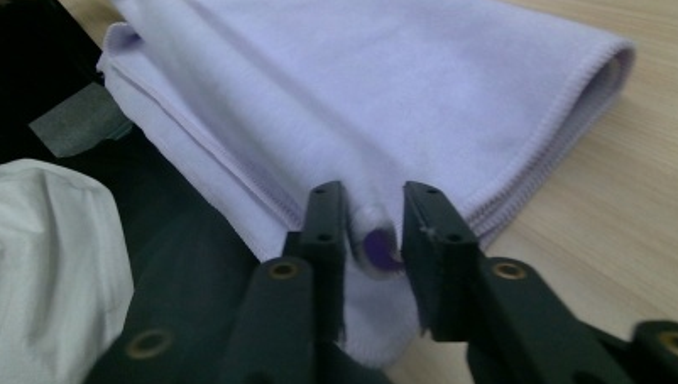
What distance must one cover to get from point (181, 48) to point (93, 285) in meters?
0.17

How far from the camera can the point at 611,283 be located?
0.13 m

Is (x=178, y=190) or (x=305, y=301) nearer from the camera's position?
(x=305, y=301)

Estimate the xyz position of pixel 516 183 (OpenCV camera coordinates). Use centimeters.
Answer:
(7.0, -0.3, 14.4)

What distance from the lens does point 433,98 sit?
17.8 centimetres

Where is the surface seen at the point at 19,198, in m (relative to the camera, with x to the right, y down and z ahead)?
(-0.246, 0.005, 0.282)

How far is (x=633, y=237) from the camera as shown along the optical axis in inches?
5.46

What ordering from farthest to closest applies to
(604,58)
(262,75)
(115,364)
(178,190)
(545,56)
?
(178,190), (262,75), (545,56), (604,58), (115,364)

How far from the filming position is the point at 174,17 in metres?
0.24

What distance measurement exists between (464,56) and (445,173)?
0.07 meters

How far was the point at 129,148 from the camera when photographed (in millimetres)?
366

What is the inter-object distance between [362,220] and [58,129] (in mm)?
1932

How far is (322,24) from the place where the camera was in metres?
0.23

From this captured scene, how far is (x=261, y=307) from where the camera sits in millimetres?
59

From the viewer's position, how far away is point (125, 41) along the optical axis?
288 millimetres

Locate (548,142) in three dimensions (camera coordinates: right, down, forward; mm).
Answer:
(86, -20, 149)

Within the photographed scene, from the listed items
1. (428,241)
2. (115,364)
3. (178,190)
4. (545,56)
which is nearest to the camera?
(115,364)

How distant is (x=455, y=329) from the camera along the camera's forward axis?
0.08 metres

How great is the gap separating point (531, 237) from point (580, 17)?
5.82 inches

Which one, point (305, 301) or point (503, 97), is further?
point (503, 97)

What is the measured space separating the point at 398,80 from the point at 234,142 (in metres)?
0.09
